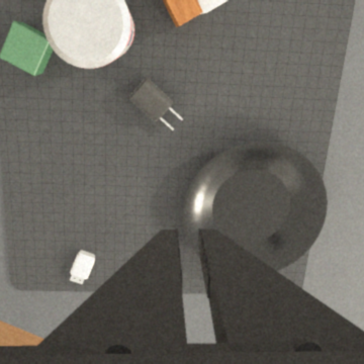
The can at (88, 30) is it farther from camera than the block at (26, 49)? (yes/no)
no

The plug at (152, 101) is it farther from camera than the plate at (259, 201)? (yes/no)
no

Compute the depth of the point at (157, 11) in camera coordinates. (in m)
I'd estimate 0.371 metres.

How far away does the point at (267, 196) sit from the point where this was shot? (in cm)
43.5 centimetres.

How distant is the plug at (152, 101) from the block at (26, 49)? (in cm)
Just about 11.6 centimetres.

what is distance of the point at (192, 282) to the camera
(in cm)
Approximately 46.5 centimetres.

